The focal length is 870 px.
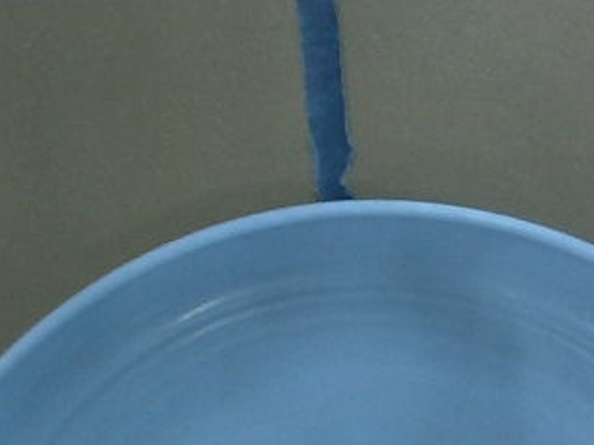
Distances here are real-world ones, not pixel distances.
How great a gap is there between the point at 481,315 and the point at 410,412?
2.6 centimetres

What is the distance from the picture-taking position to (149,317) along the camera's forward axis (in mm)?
175

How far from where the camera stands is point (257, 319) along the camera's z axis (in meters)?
0.18

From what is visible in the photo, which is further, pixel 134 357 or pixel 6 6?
pixel 6 6

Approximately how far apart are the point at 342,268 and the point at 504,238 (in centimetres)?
3.3

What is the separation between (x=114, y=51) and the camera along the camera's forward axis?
0.679 feet

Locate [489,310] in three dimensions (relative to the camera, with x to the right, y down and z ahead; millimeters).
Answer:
(40, 18, 183)

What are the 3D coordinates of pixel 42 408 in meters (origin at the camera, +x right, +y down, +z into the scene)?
(-0.050, 0.037, 0.171)

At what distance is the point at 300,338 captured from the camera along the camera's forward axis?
0.19 m

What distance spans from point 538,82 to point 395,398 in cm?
8.0

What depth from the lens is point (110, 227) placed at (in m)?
0.20

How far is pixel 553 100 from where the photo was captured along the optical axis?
0.665 feet

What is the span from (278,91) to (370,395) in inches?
2.87

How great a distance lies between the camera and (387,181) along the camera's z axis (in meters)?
0.20

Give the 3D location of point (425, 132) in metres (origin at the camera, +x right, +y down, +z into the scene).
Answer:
(0.030, -0.021, 0.202)

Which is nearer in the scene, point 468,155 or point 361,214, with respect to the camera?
point 361,214

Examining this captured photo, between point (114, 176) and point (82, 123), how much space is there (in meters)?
0.01

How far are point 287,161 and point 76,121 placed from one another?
0.05m

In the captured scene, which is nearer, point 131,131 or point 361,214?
point 361,214

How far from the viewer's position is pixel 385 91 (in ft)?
0.67

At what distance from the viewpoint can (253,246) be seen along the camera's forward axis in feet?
0.56
